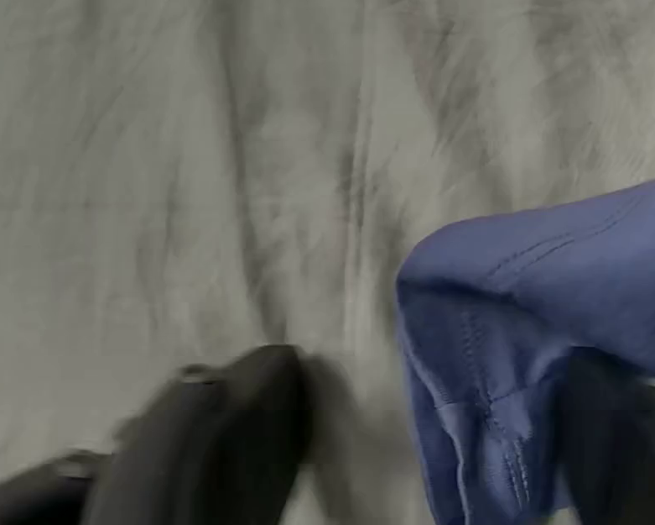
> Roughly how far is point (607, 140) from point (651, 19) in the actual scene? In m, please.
0.060 metres
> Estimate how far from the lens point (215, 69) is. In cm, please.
15.3 centimetres
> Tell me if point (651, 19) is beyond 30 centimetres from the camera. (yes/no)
no
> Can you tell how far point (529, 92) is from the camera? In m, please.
0.135 metres
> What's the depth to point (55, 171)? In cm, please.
15.6 centimetres
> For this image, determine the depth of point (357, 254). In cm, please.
13.6 centimetres
